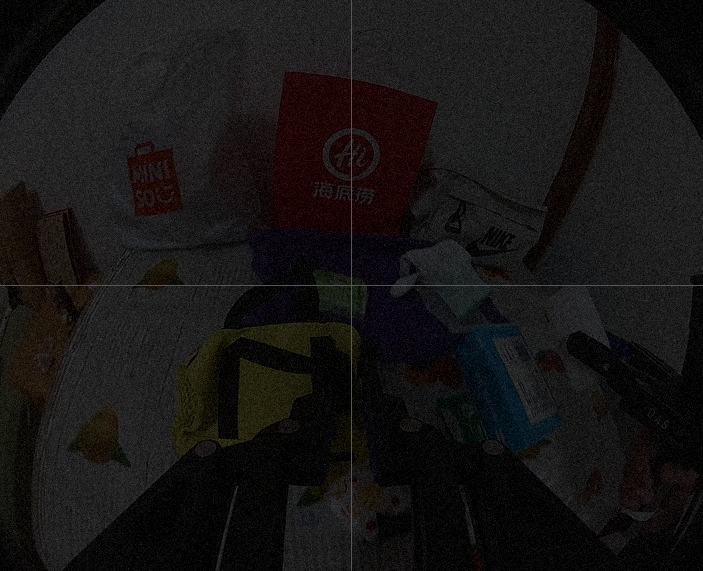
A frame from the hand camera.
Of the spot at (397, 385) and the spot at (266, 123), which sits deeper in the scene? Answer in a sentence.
From the camera's viewpoint, the farther of the spot at (397, 385) and the spot at (266, 123) is the spot at (266, 123).
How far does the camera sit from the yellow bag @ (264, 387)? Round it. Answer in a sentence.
The depth of the yellow bag @ (264, 387) is 11 cm.
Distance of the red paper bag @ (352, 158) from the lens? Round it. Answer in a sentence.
The z-distance from the camera to the red paper bag @ (352, 158) is 36 cm.
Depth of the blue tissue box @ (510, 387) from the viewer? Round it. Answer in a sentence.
Judging by eye, the blue tissue box @ (510, 387) is 24 cm from the camera.
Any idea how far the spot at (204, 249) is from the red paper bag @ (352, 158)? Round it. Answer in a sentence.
The distance of the spot at (204, 249) from the red paper bag @ (352, 158) is about 27 cm.
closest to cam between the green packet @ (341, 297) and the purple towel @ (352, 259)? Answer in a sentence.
Between the green packet @ (341, 297) and the purple towel @ (352, 259), the one closer to the camera is the green packet.
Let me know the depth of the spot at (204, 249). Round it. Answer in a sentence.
The camera is separated from the spot at (204, 249) by 38 cm.
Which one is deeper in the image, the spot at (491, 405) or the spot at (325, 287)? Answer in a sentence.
Comparing how far the spot at (325, 287) and the spot at (491, 405) are from the camera, the farther is the spot at (325, 287).
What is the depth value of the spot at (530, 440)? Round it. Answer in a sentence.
The spot at (530, 440) lies at roughly 20 cm from the camera.
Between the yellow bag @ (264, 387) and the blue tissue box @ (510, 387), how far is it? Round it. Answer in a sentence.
The estimated distance from the yellow bag @ (264, 387) to the blue tissue box @ (510, 387) is 25 cm.
